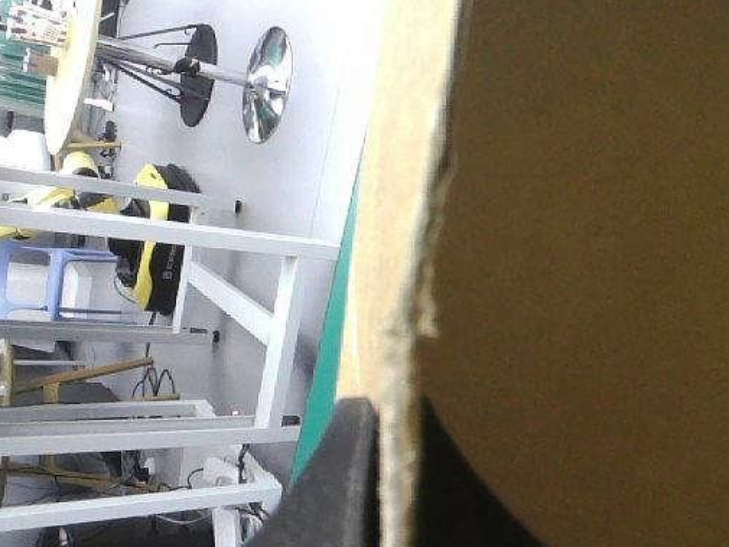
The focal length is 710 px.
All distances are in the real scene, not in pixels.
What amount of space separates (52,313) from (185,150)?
147.1cm

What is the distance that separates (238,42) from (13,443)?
89.01 inches

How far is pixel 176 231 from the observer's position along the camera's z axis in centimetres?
207.4

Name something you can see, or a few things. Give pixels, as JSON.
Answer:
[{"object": "box", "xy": [615, 238]}]

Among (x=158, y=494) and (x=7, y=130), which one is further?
(x=7, y=130)

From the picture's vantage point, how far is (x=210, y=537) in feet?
7.817

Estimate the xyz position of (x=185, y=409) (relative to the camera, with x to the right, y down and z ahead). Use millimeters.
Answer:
(-754, 573, 3046)

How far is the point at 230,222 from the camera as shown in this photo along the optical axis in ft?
10.842

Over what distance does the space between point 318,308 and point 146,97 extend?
9.409 ft

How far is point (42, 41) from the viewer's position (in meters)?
2.675

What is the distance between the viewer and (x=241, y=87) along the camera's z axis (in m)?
3.396

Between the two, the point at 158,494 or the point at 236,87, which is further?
the point at 236,87

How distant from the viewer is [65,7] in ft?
8.724

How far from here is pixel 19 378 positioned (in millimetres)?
3602

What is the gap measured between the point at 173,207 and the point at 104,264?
1.544m

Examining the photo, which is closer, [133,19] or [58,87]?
[58,87]

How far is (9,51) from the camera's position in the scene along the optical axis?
10.639 feet

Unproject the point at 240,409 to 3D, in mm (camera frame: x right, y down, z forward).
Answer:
(-511, 560, 2970)
